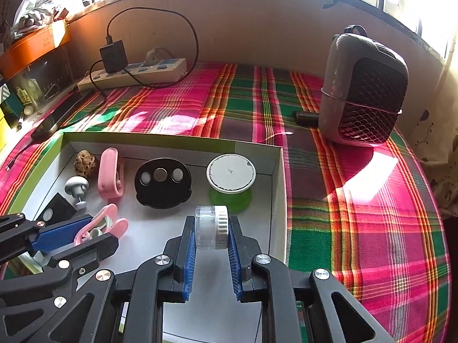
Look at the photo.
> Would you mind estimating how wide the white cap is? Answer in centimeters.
about 1.9 centimeters
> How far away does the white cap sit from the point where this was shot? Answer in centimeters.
about 10.3 centimeters
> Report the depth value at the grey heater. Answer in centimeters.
about 13.2 centimeters
